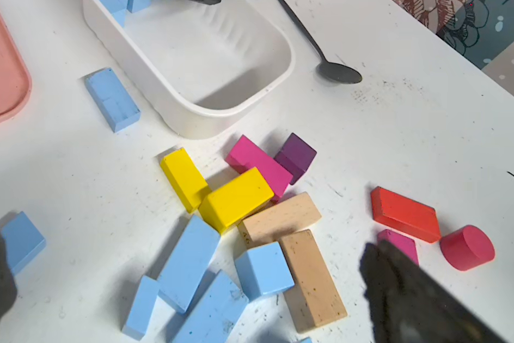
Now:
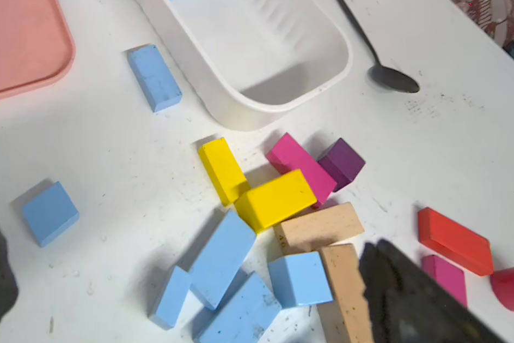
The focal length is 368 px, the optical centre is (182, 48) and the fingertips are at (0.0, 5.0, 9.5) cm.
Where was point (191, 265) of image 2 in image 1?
[159, 273]
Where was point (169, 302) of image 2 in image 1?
[139, 311]
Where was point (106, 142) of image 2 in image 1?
[69, 167]
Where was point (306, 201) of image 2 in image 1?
[264, 196]
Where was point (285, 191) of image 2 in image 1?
[244, 189]
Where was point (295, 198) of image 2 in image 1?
[253, 194]
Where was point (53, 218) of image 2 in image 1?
[19, 248]
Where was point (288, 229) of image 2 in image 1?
[250, 225]
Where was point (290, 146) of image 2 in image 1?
[247, 148]
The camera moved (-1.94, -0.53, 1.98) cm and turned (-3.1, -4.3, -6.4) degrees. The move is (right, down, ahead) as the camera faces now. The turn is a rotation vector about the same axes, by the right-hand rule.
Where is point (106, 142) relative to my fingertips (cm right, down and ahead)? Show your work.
Same point in image 1: (69, 167)
Lens distortion: small
Corrected for the turn = (69, 167) rotated by (3.1, 4.3, 6.4) degrees = (89, 132)
Shift in x = 89 - 106 = -17 px
Pixels from centre = 89 - 182 = -93 px
Depth = (focal length · move right - pixels from centre · move ahead) / shift = (368 · (-1.94) - (-93) · 1.98) / (-17) = (-713.92 - (-184.14)) / (-17) = -529.78 / (-17) = 31.2 cm
Right of the camera ≈ -6.4 cm
Down from the camera ≈ 7.5 cm
Offset = (right, down, depth) - fingertips = (-6.4, 7.5, 31.2) - (0.0, 5.0, 9.5) = (-6.4, 2.5, 21.7) cm
Would closing now pinch that exact spot? no
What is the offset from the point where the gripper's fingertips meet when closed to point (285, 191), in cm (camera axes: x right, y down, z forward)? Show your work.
Same point in image 1: (244, 189)
Lens distortion: small
Corrected for the turn = (244, 189) rotated by (3.1, 4.3, 6.4) degrees = (256, 176)
Shift in x = 256 - 285 = -29 px
Pixels from centre = 256 - 182 = 74 px
Depth = (focal length · move right - pixels from centre · move ahead) / shift = (368 · (-1.94) - 74 · 1.98) / (-29) = (-713.92 - 146.52) / (-29) = -860.44 / (-29) = 29.7 cm
Right of the camera ≈ 8.4 cm
Down from the camera ≈ 10.9 cm
Offset = (right, down, depth) - fingertips = (8.4, 10.9, 29.7) - (0.0, 5.0, 9.5) = (8.4, 5.9, 20.2) cm
Would closing now pinch that exact spot? no
